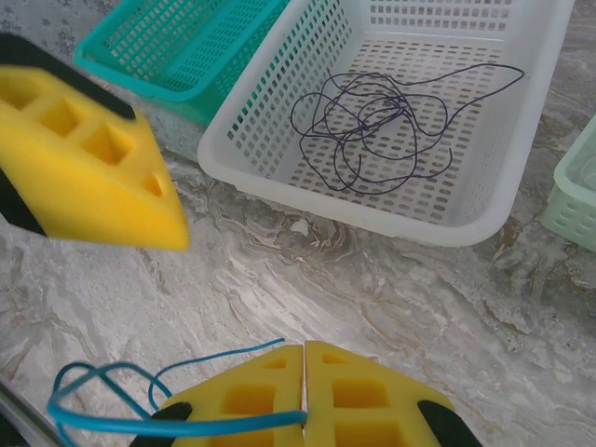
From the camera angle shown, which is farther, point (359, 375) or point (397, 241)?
point (397, 241)

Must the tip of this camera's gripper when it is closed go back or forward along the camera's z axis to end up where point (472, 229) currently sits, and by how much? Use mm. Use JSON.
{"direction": "forward", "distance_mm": 140}

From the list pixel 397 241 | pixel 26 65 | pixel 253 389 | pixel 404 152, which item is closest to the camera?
pixel 253 389

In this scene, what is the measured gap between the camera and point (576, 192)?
24.8cm

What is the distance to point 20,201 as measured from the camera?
0.111m

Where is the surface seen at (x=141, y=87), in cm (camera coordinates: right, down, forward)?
(-18.0, -15.6, 41.1)

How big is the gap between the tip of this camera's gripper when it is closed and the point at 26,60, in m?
0.106

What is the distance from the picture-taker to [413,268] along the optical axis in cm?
33.9

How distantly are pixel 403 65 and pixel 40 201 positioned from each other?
0.444 metres

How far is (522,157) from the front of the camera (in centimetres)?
24.5

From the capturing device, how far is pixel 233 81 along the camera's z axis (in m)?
0.422

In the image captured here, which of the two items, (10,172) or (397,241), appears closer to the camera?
(10,172)

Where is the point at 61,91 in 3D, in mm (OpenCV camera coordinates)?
(-62, -34, 94)

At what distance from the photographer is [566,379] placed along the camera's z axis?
27.0 cm

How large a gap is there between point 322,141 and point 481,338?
0.263 m

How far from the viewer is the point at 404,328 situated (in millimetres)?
318

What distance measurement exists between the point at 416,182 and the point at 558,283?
0.495ft

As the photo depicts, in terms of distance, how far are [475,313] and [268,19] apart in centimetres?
37.6

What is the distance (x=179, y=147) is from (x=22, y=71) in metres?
0.427

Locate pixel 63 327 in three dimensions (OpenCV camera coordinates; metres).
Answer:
(-0.274, 0.121, 0.420)

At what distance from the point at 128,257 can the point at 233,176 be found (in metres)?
0.216

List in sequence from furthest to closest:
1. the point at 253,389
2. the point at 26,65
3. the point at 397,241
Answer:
the point at 397,241 → the point at 26,65 → the point at 253,389

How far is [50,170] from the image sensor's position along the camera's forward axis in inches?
3.66

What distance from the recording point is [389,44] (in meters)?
0.470

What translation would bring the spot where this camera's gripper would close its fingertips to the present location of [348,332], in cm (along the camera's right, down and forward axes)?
(4.4, 6.3, 23.6)

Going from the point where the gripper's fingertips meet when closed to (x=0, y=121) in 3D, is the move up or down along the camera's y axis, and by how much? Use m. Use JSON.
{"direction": "up", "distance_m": 0.059}

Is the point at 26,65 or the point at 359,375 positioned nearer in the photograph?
the point at 359,375
